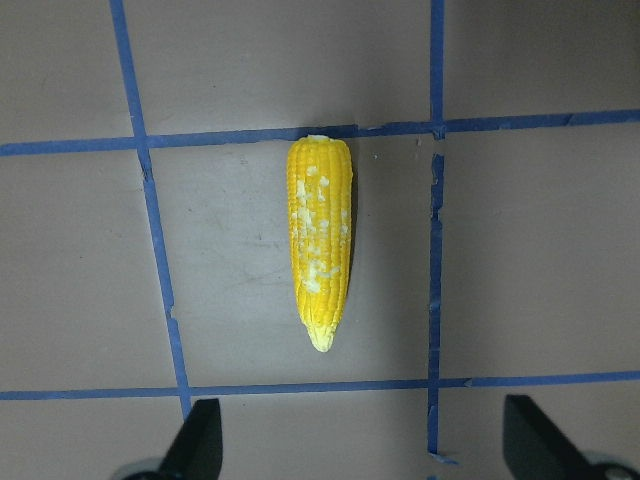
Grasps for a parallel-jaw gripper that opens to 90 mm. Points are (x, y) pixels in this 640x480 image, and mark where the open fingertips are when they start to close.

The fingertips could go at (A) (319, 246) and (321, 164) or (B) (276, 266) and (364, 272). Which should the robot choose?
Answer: B

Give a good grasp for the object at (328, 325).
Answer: [[279, 248], [361, 249]]

